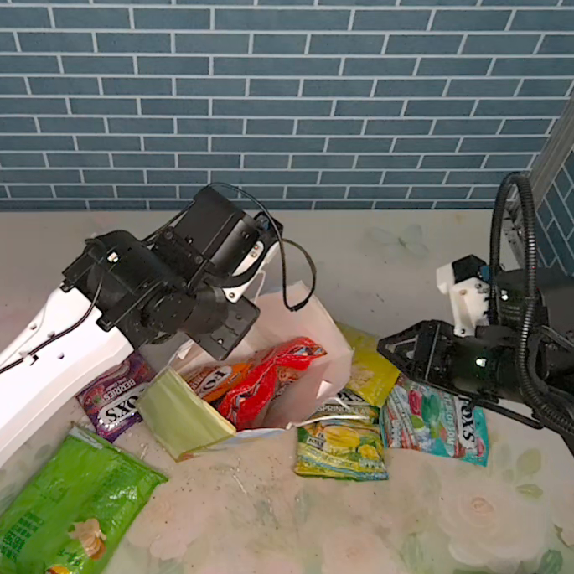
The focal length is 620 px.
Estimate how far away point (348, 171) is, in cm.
119.6
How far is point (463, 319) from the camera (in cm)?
64.9
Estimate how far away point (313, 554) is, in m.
0.830
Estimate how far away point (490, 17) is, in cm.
96.0
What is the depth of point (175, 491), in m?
0.886
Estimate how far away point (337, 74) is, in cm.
103.5
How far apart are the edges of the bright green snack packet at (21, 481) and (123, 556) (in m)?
0.173
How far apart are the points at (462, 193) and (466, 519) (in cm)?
65.3
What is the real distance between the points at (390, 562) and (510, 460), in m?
0.249
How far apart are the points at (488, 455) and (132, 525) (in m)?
0.531
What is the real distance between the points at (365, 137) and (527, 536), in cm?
68.8
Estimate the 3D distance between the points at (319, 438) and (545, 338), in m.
0.443
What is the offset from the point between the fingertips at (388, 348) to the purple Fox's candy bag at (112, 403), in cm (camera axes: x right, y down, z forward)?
-35.8, 11.2, 21.4
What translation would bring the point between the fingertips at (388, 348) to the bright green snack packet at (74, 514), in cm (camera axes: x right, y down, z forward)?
-39.1, 23.6, 9.6
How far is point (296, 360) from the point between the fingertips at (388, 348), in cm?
13.1
